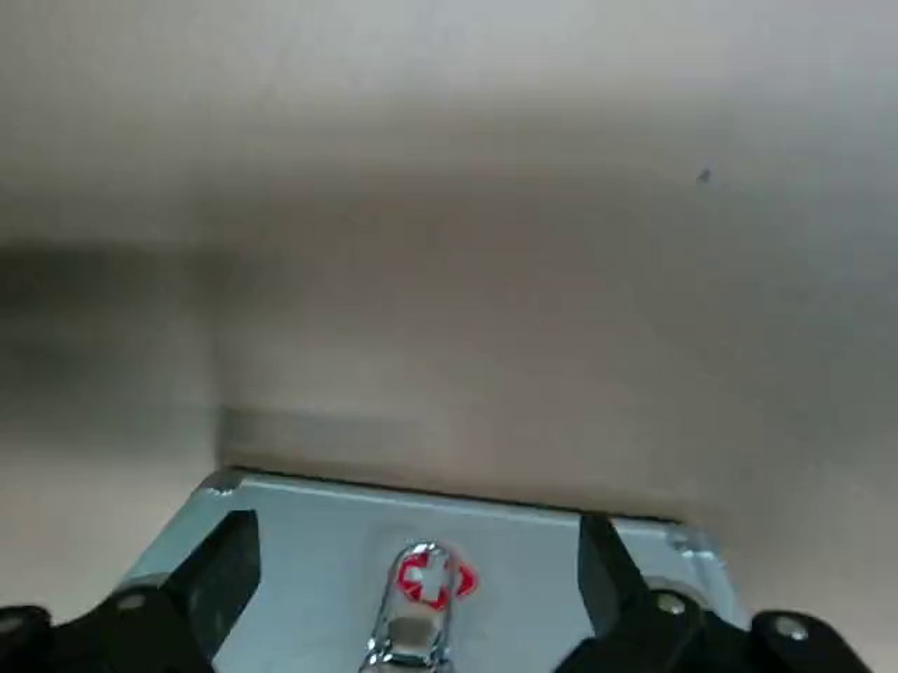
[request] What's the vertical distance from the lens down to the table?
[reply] 20.8 centimeters
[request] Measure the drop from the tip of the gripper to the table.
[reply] 9.2 centimeters
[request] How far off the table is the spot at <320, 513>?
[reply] 2.8 centimeters
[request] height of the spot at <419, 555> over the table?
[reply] 4.9 centimeters
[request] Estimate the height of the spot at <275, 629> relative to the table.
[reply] 8.7 centimeters
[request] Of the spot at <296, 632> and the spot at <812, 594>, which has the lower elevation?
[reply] The spot at <812, 594>
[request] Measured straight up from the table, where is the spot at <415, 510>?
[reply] 1.9 centimeters
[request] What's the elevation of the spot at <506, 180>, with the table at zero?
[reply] 0.0 centimeters
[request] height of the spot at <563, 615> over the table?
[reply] 6.4 centimeters
